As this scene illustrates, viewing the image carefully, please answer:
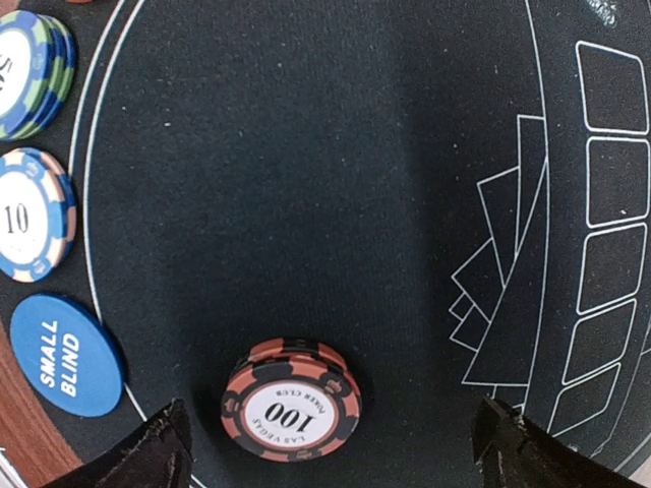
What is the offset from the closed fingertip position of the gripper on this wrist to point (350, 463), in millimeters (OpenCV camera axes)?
(6, 30, 21)

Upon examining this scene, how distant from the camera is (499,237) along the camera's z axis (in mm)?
98

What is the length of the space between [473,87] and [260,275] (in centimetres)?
8.0

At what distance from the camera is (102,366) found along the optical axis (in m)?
0.089

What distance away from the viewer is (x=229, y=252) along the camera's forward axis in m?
0.090

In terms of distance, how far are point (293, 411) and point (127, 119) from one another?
93 mm

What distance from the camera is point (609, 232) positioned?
4.10 inches

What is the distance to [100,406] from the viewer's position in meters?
0.092

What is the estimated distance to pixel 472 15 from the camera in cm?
8.2

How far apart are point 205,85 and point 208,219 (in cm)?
3.5

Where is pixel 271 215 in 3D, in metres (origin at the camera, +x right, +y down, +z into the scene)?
(-0.015, -0.007, 0.089)

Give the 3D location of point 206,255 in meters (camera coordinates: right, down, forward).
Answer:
(-0.033, 0.004, 0.089)

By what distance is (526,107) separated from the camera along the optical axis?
0.090 meters

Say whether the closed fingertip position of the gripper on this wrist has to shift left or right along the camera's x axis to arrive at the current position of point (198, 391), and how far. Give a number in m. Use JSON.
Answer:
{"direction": "left", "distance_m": 0.044}

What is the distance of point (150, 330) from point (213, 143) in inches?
2.30

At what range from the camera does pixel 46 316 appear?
0.083 metres

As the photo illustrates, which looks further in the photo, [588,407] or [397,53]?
[588,407]

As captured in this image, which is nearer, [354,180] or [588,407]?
[354,180]

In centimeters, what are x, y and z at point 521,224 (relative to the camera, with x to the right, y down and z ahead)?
(6.0, -0.5, 9.8)

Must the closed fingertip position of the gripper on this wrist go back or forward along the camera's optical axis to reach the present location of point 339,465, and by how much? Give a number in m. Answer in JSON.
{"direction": "forward", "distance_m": 0.021}

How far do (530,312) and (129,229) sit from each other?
13.2cm

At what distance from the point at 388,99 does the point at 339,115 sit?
0.014 metres

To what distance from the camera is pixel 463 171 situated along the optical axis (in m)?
0.092

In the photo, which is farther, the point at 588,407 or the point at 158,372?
the point at 588,407

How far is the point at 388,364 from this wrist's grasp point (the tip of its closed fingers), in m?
0.026
